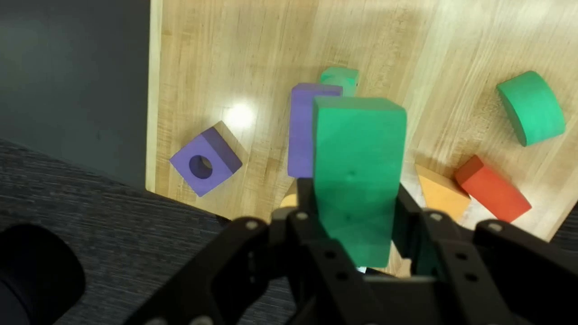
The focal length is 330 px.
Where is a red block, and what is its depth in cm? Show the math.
Pixel: (480, 181)
Edges: (481, 203), (503, 178)
Size in pixels = sqrt((503 - 481)^2 + (203 - 178)^2) = 33 px
True size: about 3.8 cm
Distance = focal length * true size / size in pixels = 330 * 3.8 / 33 = 38.0 cm
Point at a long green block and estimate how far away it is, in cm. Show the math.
Pixel: (337, 76)
Edges: (321, 77), (357, 84)
Size in pixels = sqrt((357 - 321)^2 + (84 - 77)^2) = 37 px
True size: about 4.4 cm
Distance = focal length * true size / size in pixels = 330 * 4.4 / 37 = 39.2 cm
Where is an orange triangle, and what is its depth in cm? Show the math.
Pixel: (446, 197)
Edges: (420, 184), (467, 207)
Size in pixels = sqrt((467 - 420)^2 + (207 - 184)^2) = 52 px
True size: about 6.2 cm
Distance = focal length * true size / size in pixels = 330 * 6.2 / 52 = 39.3 cm
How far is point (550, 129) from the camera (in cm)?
35.1
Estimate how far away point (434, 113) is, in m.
0.412
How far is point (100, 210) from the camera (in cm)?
207.6
